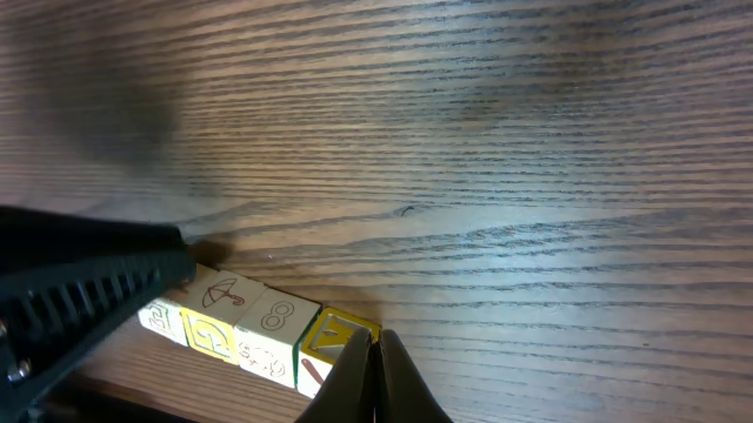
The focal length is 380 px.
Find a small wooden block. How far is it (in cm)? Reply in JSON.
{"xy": [333, 328], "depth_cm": 17.8}
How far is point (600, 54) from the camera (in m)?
0.104
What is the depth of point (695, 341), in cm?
13.4
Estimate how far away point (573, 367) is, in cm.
15.7
